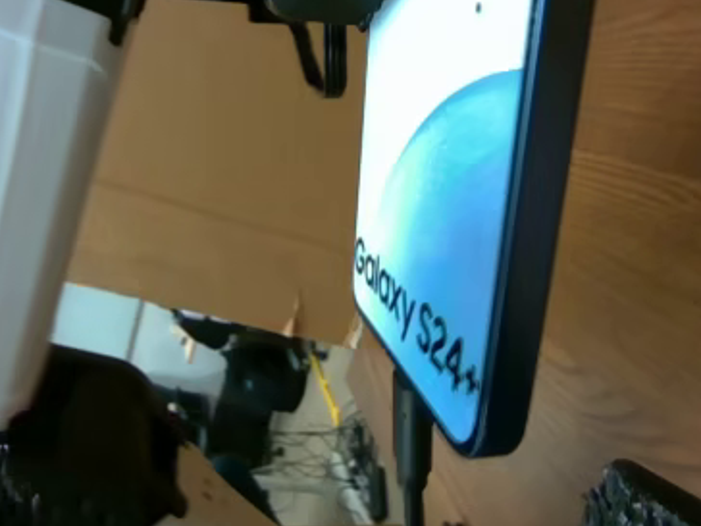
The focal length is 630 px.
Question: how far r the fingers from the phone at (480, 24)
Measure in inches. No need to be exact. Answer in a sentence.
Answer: From the end effector fingertips to the phone at (480, 24) it is 3 inches.

